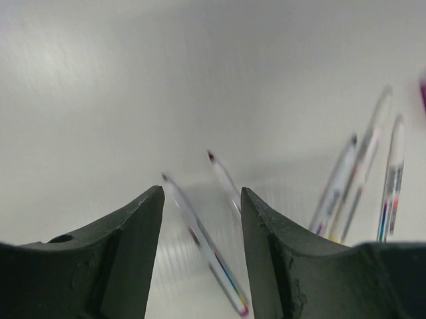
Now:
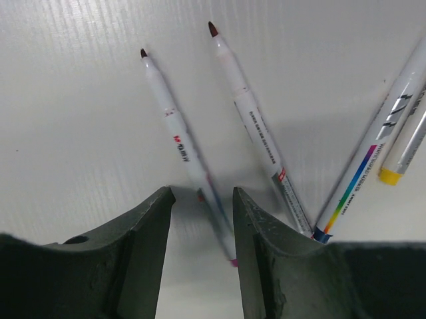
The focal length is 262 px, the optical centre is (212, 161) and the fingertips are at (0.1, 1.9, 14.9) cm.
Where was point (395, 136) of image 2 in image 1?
[336, 216]
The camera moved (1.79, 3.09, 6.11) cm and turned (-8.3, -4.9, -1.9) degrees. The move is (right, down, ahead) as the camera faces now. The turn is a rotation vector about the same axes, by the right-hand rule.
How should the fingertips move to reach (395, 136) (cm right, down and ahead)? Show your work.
Same point in image 1: (336, 216)
Lens distortion: small
Without the rotation = (336, 216) rotated by (8.3, 4.9, 1.9) degrees = (360, 183)
Disparity in y = 183 − 136 = 47 px
Pixels from centre = 183 − 161 = 22 px
Depth = (focal length × move down − pixels from centre × move ahead) ÷ disparity = (262 × 3.09 − 22 × 6.11) ÷ 47 = (809.58 − 134.42) ÷ 47 = 675.16 ÷ 47 = 14.4 cm
Right of the camera = (x − centre x) × depth ÷ focal length = (395 − 212) × 14.4 ÷ 262 = 10.1 cm
Down from the camera = (y − centre y) × depth ÷ focal length = (136 − 161) × 14.4 ÷ 262 = -1.4 cm
Offset = (right, down, depth) − fingertips = (10.1, -1.4, 14.4) − (0.1, 1.9, 14.9) = (10.0, -3.3, -0.5) cm
Between the fingers? no
